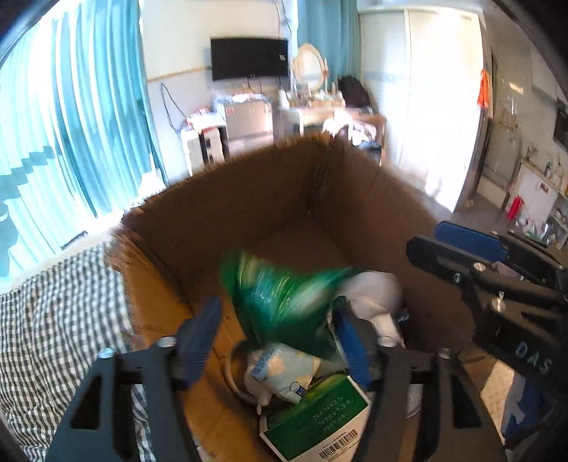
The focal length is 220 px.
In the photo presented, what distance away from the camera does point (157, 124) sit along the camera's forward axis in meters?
1.473

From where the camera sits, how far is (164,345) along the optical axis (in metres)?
0.074

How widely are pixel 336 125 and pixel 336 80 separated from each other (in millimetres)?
1022

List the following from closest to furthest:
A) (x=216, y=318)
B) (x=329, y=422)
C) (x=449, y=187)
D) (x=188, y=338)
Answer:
(x=188, y=338) < (x=216, y=318) < (x=329, y=422) < (x=449, y=187)

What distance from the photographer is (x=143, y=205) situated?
0.143 metres

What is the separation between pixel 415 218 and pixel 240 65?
2.005m

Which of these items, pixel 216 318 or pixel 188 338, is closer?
pixel 188 338

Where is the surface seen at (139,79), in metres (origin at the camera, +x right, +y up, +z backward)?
(-1.113, 1.340, -1.144)

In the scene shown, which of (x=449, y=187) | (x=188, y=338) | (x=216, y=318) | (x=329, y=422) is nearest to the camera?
(x=188, y=338)

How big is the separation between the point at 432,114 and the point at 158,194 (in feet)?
7.839

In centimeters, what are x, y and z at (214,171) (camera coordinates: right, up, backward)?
(-4.9, 5.8, -16.5)

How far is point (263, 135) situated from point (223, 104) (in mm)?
422

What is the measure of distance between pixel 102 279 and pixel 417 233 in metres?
0.426

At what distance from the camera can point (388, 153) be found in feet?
7.156

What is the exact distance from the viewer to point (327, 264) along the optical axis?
281 millimetres

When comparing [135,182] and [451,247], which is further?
[135,182]

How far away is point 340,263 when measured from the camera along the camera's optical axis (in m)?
0.283

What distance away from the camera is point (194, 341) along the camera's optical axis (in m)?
0.079

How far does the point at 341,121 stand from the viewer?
138.0 cm

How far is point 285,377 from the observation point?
0.519 ft

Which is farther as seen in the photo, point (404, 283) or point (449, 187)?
point (449, 187)

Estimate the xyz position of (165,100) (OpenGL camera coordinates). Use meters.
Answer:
(-0.922, 1.196, -1.375)

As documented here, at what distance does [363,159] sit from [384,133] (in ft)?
5.753
